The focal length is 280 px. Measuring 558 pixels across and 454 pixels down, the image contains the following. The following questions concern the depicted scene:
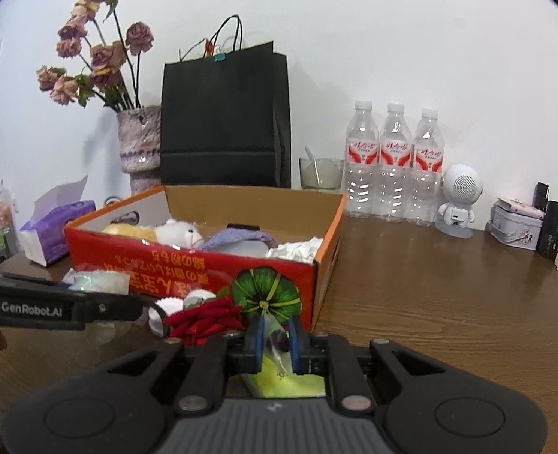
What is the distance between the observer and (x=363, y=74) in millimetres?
486

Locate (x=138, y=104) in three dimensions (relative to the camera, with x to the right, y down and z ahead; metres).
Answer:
(-0.308, -0.281, 0.521)

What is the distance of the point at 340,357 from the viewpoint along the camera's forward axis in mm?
76

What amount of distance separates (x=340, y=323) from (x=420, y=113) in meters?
0.459

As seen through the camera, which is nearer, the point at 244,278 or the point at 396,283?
the point at 244,278

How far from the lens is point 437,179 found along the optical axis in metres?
0.461

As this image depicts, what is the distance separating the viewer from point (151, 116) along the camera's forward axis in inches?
21.48

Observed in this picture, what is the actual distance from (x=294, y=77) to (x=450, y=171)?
365mm

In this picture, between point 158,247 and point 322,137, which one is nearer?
point 158,247

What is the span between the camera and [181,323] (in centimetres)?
17.9

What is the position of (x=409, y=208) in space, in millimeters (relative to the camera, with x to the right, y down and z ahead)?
(257, -40, 508)

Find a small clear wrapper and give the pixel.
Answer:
[276,339]

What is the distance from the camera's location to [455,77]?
0.423 meters

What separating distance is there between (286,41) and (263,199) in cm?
36.6

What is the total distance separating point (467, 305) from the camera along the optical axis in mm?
254

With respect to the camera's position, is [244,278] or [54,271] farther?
[54,271]

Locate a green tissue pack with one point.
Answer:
(289, 382)

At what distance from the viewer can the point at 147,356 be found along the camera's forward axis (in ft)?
0.242

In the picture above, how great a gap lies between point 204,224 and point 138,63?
38.4 centimetres

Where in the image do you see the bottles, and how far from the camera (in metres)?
(394,164), 0.475 metres
